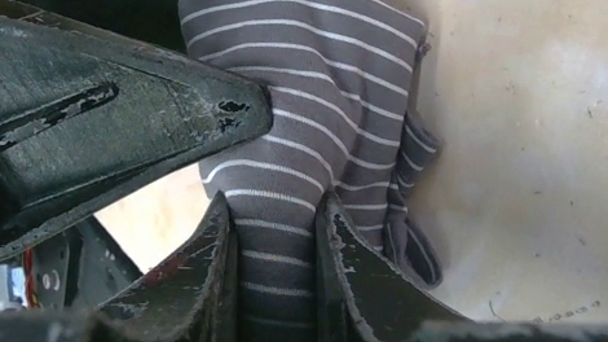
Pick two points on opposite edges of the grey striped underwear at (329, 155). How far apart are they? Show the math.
True span: about 6.3 cm
Edge pixels: (200, 173), (436, 142)
Apparent span = sqrt((436 - 200)^2 + (173 - 142)^2) = 238 px
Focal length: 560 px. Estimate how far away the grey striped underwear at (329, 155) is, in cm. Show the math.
Distance = focal length * true span / apparent span = 560 * 6.3 / 238 = 14.8 cm
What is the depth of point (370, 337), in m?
0.062
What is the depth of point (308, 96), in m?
0.136
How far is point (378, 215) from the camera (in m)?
0.150
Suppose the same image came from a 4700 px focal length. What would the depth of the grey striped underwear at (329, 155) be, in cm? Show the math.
Distance = focal length * true span / apparent span = 4700 * 6.3 / 238 = 124.4 cm
